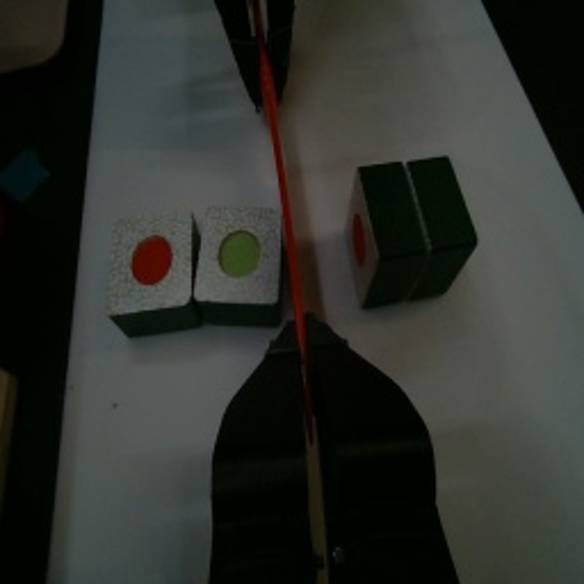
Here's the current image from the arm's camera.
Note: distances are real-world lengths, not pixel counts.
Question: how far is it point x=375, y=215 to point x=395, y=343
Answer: 5 cm

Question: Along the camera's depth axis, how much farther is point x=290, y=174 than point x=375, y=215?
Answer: 5 cm

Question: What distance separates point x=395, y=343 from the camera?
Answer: 15 cm

